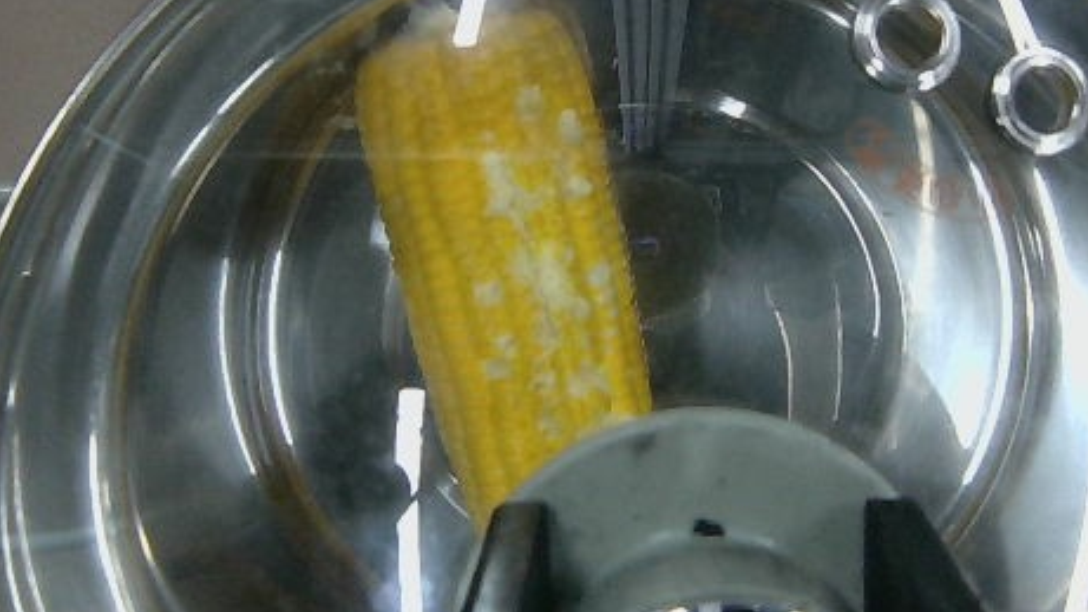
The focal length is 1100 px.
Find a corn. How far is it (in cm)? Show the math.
Location: (513, 261)
Edges: (392, 265), (616, 207)
Size in the image = √((616 − 392)² + (265 − 207)²) = 231 px
Real size ≈ 5.0 cm
Distance = focal length × real size ÷ size in the image = 1100 × 5.0 ÷ 231 = 23.8 cm
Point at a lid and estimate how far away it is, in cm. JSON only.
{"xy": [1044, 308], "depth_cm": 24.4}
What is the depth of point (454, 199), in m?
0.226
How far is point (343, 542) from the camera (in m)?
0.253
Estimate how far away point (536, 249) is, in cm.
22.9
